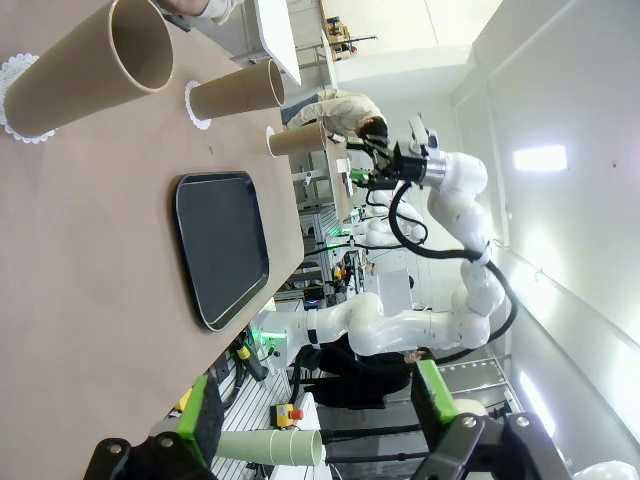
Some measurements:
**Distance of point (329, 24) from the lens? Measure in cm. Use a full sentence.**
Point (329, 24) sits 411.4 cm from the camera.

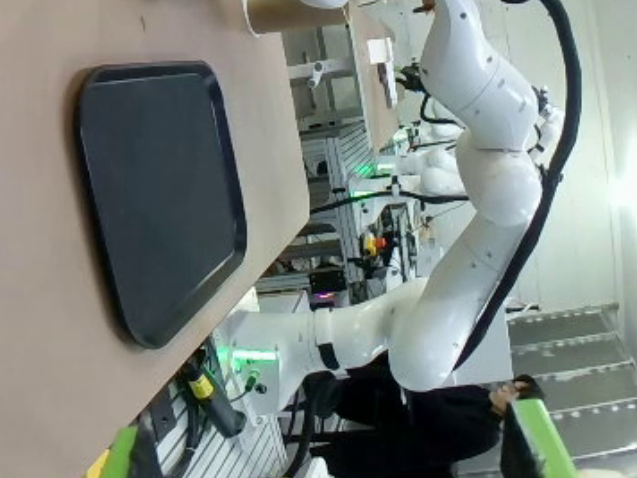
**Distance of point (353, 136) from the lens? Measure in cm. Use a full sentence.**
Point (353, 136) sits 296.0 cm from the camera.

